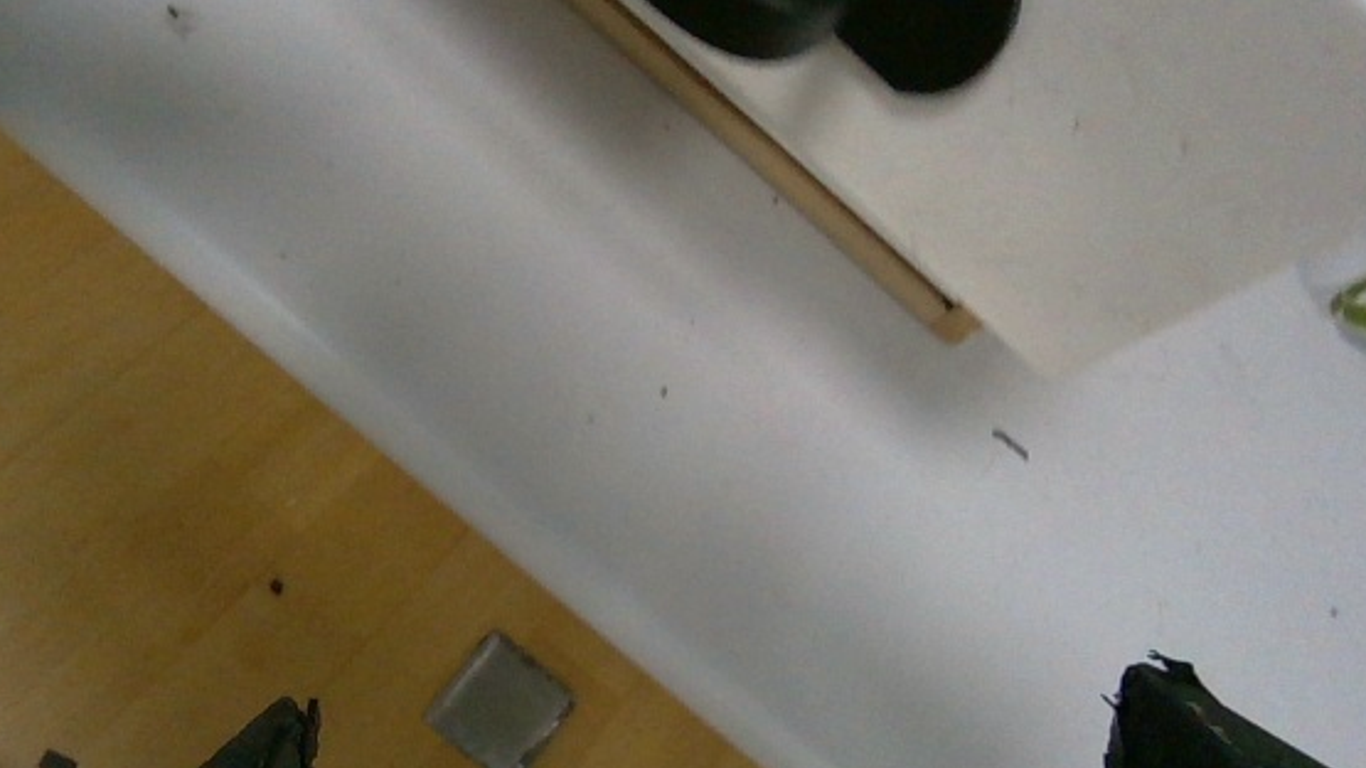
For my lab report, what is the width of the metal plate? 12.2 centimetres
At what distance from the camera does the metal plate appear? 105.4 centimetres
